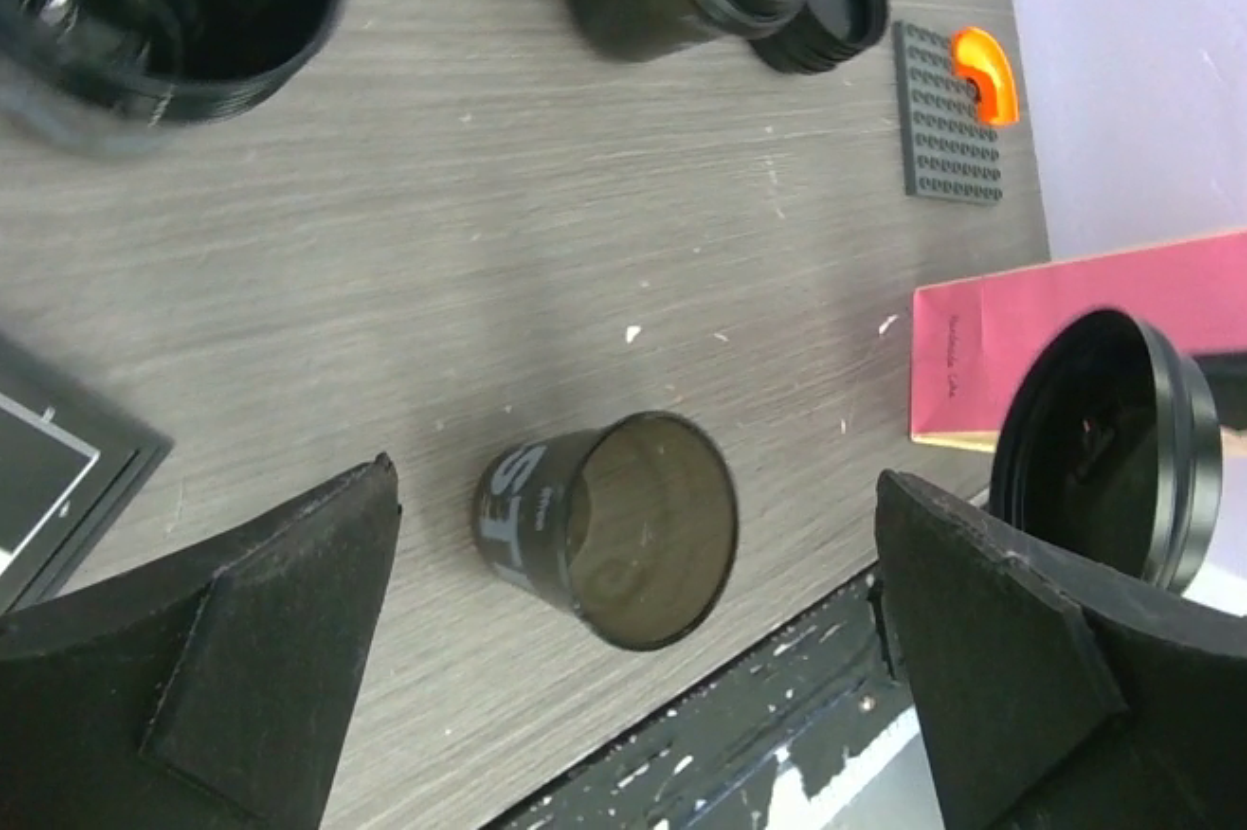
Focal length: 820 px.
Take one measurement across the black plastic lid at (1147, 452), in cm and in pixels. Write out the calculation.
Real span ≈ 5.2 cm
Edges: (1015, 399), (1219, 481)
Apparent span = √((1219 − 1015)² + (481 − 399)²) = 220 px
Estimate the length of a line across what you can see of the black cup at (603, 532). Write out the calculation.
Real span ≈ 8.5 cm
Edges: (558, 607), (674, 416)
Apparent span = √((674 − 558)² + (607 − 416)²) = 223 px
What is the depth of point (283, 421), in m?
0.31
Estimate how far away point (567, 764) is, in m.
0.39
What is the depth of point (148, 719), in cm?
7.5
